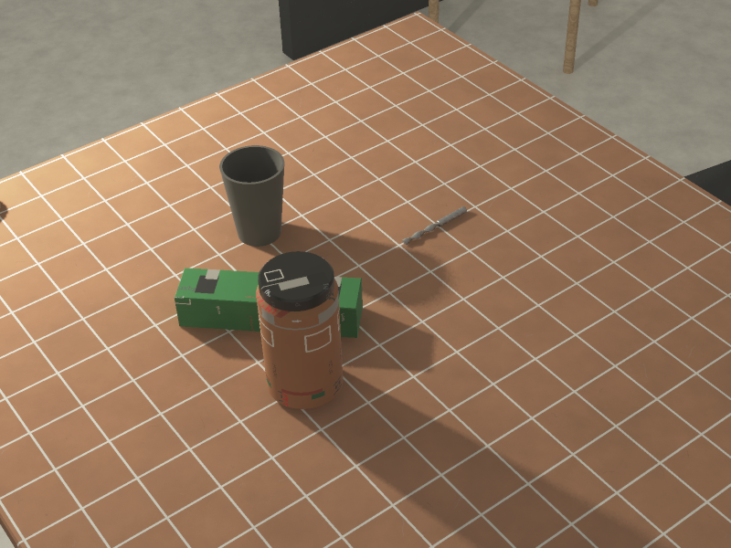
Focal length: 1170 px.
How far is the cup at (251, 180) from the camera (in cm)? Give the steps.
Actual size ≈ 11.2 cm
Opposite edges: (251, 145), (251, 245)
Size in pixels = 245 − 145 = 100 px
Depth = focal length × actual size ÷ size in pixels = 1170 × 11.2 ÷ 100 = 131.0 cm
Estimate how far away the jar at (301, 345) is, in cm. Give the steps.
Actual size ≈ 15.7 cm
Opposite edges: (293, 251), (307, 408)
Size in pixels = √((307 − 293)² + (408 − 251)²) = 158 px
Depth = focal length × actual size ÷ size in pixels = 1170 × 15.7 ÷ 158 = 116.3 cm
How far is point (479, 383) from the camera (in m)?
1.17
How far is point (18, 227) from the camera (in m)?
1.36
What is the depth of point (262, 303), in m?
1.07
